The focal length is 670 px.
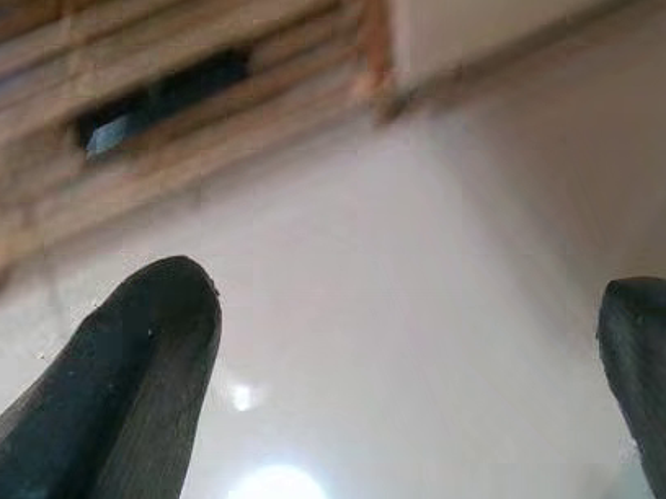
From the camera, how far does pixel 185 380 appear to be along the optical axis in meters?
0.085

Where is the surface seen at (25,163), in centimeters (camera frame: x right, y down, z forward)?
(-39.2, -10.9, 85.8)

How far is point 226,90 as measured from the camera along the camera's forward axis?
0.837m

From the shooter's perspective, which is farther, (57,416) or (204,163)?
(204,163)

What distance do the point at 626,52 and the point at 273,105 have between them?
47.3cm

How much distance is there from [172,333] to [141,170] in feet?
2.715

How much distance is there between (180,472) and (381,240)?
739mm

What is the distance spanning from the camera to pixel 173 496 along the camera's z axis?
86 millimetres

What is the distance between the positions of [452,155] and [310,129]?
191 mm

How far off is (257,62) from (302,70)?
0.060 meters

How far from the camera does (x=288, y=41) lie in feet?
2.720

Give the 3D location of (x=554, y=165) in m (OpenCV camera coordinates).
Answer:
(0.281, -0.107, 0.829)

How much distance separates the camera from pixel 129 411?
0.066m

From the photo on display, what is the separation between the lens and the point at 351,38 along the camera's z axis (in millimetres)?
777

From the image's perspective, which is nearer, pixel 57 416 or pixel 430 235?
pixel 57 416

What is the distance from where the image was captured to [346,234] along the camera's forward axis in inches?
32.59

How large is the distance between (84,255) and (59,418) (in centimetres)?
86.6

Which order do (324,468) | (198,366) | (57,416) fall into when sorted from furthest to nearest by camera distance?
(324,468), (198,366), (57,416)

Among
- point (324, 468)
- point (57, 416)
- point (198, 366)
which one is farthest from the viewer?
point (324, 468)

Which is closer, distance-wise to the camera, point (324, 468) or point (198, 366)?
point (198, 366)

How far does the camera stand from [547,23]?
33.76 inches

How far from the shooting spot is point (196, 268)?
0.096m

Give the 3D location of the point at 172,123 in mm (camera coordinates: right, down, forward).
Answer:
(-207, -163, 862)
